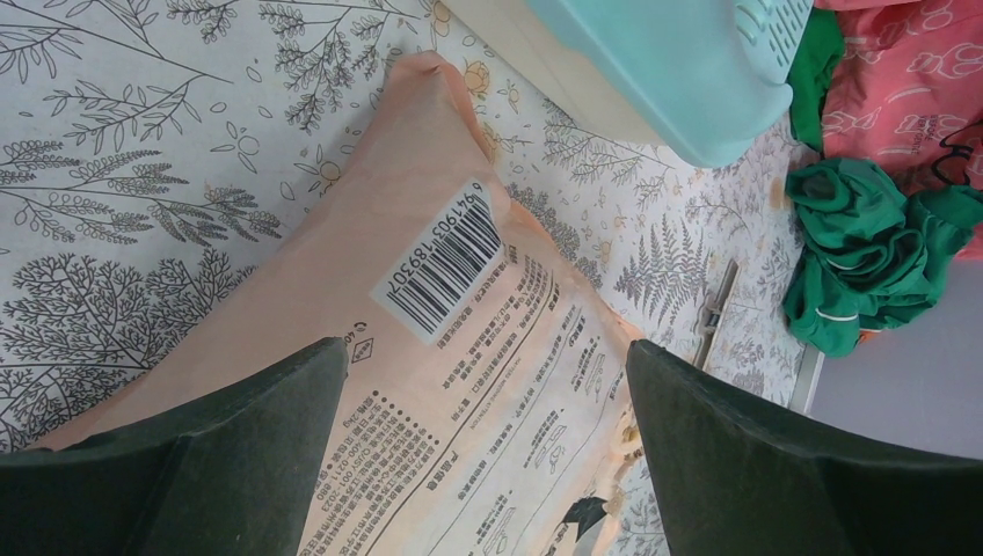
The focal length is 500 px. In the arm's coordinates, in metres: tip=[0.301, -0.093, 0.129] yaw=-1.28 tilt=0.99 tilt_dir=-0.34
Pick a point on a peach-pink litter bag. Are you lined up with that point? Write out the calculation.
Peach-pink litter bag: at (421, 271)
Where the gripper would land if lowered vertically: (395, 318)
Offset right in the picture ~ 0.013 m
Offset up in the picture ~ 0.017 m
Picture right, in the arm's axes = (cos(yaw), sin(yaw)) = (cos(-1.28), sin(-1.28)) = (0.287, -0.958)
Picture up, in the arm's axes = (-sin(yaw), cos(yaw)) = (0.958, 0.287)
Move = offset right * picture right + offset up * picture up = 0.013 * (0.287, -0.958) + 0.017 * (0.958, 0.287) = (0.020, -0.008) m
Target = tip + move = (0.301, -0.093) + (0.020, -0.008) = (0.321, -0.101) m
Length of the move = sqrt(0.020**2 + (-0.008)**2) = 0.022 m
Lined up (within 0.02 m)? 0.022 >= 0.02, so no
